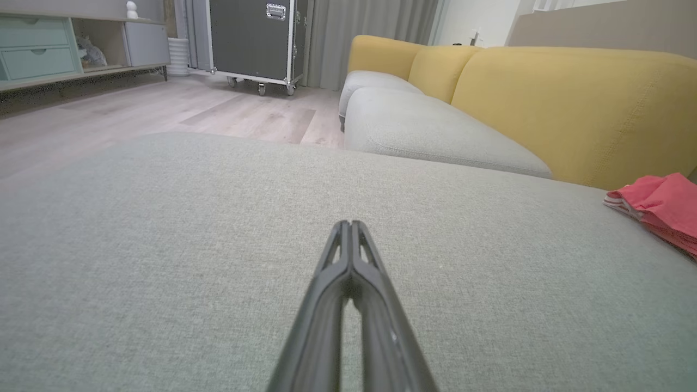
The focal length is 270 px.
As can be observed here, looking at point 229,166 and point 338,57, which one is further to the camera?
point 338,57

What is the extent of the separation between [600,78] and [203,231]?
0.976 metres

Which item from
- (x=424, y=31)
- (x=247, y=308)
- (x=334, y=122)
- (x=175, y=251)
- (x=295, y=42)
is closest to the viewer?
(x=247, y=308)

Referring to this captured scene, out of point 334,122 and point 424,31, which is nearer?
point 334,122

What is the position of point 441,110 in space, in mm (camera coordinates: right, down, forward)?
(371, -387, 1052)

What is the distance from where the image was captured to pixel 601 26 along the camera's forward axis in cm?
97.9

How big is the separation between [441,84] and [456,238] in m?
1.779

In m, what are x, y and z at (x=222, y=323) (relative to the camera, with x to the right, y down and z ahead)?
(-0.080, 0.074, 0.167)

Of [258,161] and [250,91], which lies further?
[250,91]

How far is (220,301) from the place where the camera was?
6.99 inches

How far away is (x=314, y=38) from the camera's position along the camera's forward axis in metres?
3.186

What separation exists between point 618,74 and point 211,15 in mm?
2658

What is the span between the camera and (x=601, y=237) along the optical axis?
12.45 inches

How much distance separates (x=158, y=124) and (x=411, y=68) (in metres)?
2.162

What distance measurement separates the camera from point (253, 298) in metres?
0.183

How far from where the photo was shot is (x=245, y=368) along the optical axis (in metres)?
0.149

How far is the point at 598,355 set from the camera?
186 millimetres

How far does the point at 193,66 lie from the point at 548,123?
12.301 ft

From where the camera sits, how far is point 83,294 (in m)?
0.165

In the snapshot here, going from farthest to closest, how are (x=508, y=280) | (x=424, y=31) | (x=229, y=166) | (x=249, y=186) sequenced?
(x=424, y=31), (x=229, y=166), (x=249, y=186), (x=508, y=280)

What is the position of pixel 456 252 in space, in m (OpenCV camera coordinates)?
(0.102, 0.043, 0.250)

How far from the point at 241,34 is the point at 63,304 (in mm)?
2669

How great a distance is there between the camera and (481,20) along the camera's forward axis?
1.968 meters
